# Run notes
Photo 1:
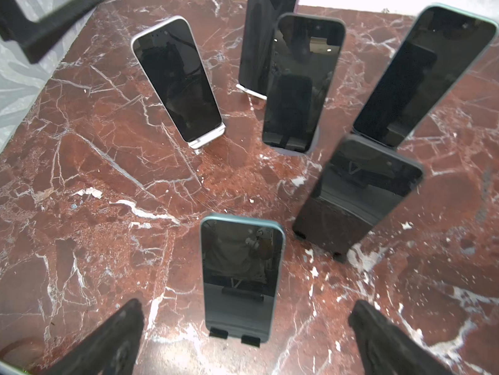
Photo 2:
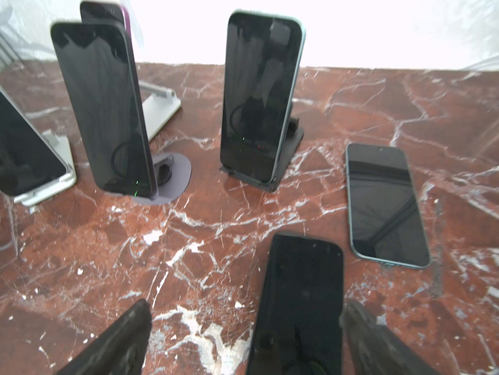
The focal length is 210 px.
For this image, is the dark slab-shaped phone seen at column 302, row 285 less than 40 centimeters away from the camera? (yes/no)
yes
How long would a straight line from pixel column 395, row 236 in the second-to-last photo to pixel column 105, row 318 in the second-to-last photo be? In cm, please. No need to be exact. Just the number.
42
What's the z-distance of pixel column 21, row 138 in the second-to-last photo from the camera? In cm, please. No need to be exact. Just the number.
39
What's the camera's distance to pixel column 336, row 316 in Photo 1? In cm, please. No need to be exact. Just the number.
27
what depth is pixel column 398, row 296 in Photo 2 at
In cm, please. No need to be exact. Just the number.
19
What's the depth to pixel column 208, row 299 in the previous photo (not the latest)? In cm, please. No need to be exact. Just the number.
21
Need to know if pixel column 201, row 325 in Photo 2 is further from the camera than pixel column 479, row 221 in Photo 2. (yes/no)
no
